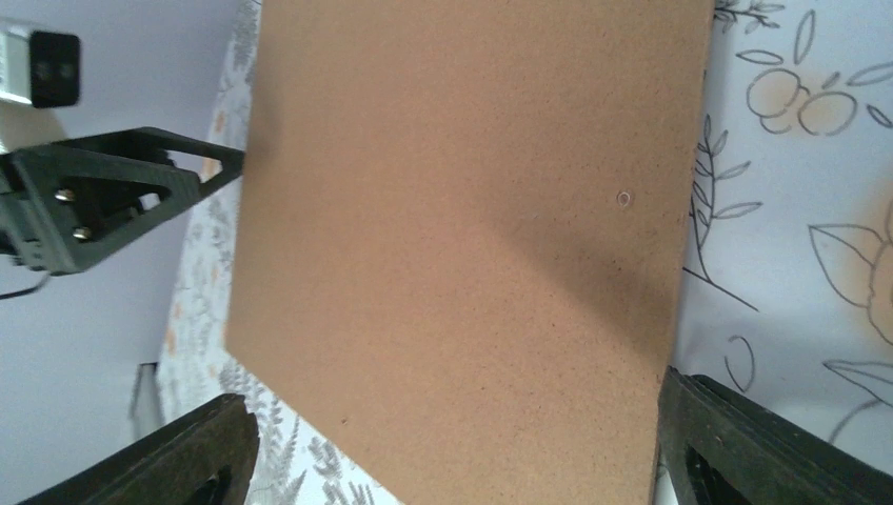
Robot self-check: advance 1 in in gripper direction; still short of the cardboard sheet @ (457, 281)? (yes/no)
Yes.
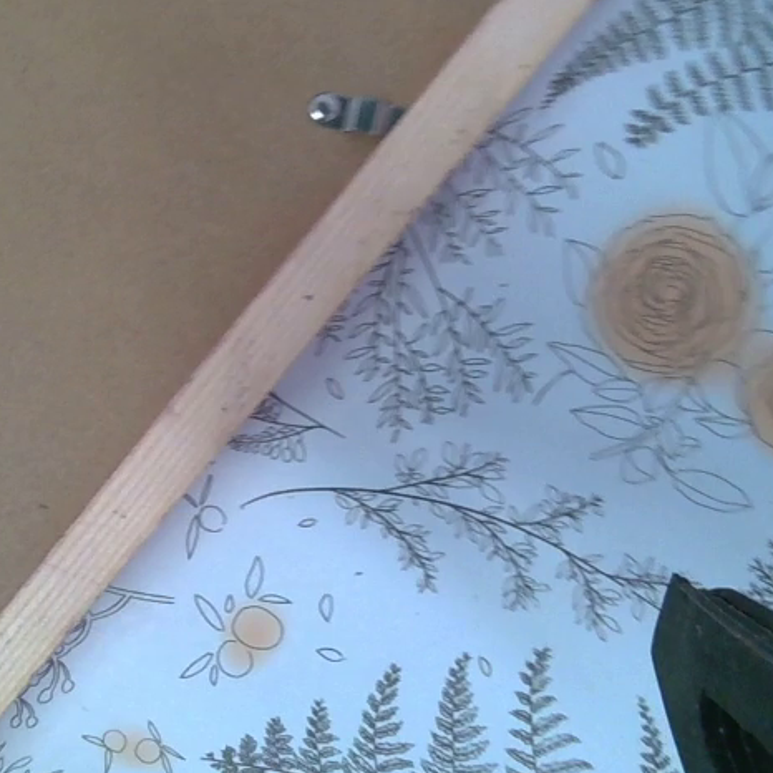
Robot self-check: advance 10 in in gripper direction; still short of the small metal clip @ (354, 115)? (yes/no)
No.
